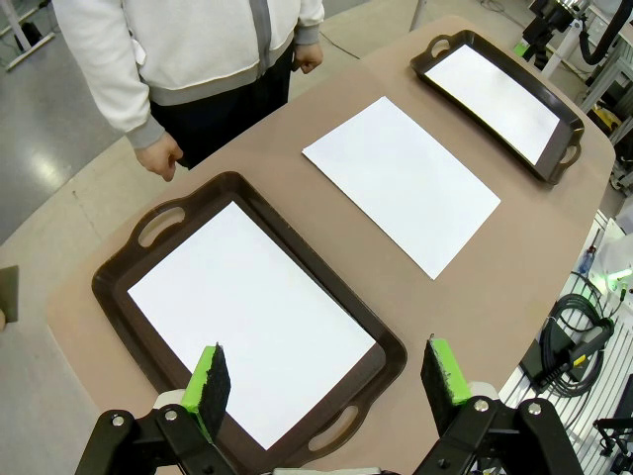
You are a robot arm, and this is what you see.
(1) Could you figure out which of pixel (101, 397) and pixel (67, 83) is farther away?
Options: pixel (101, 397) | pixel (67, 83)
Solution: pixel (67, 83)
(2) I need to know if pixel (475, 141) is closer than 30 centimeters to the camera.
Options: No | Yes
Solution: No
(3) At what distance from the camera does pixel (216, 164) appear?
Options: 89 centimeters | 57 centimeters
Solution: 57 centimeters
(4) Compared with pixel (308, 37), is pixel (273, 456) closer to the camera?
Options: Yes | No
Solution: Yes
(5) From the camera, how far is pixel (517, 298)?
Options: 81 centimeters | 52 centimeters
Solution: 52 centimeters
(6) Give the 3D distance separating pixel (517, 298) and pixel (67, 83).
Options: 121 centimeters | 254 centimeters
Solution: 254 centimeters
